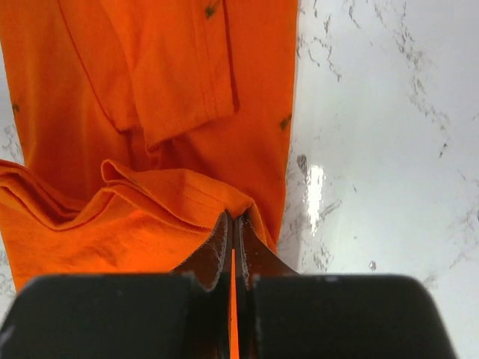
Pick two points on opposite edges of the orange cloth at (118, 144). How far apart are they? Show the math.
Real size ≈ 20.4 cm
Endpoints: (21, 144), (288, 144)
Size in the image = 288 − 21 = 267 px
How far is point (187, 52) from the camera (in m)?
0.188
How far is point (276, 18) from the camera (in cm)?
18.4
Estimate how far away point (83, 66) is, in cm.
20.4
